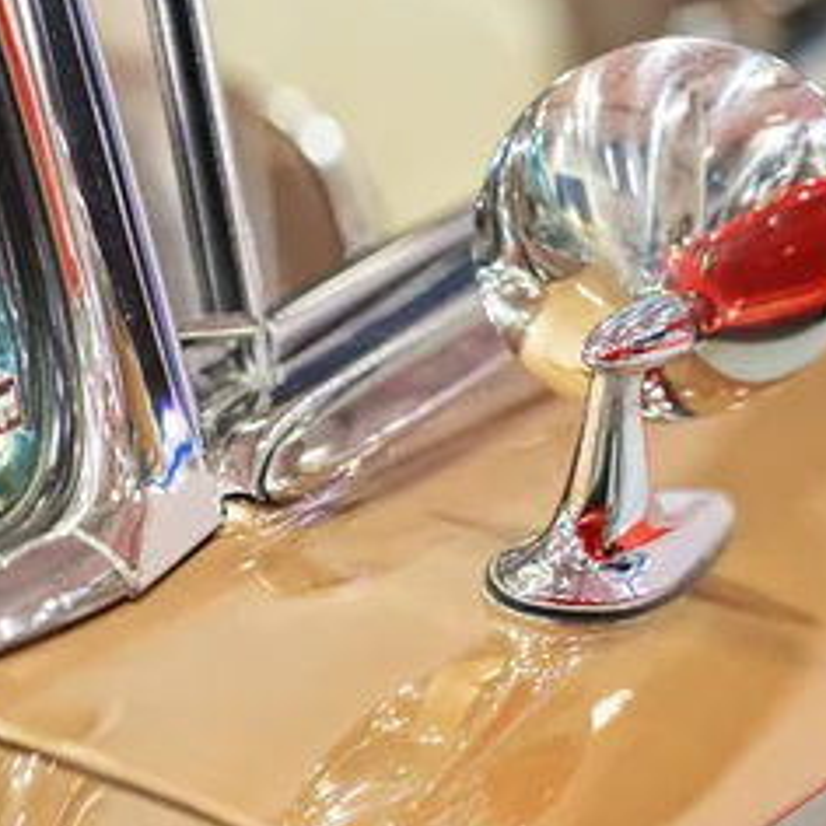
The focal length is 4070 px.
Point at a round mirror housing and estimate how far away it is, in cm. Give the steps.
Location: (659, 285)
Opposite edges: (582, 614), (722, 47)
Size in the image = √((722 - 582)² + (614 - 47)²) = 584 px
Real size ≈ 16.9 cm
Distance = focal length × real size / size in the image = 4070 × 16.9 / 584 = 117.8 cm
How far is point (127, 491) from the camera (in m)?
1.20
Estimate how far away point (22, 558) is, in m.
1.18
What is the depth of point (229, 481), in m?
1.23
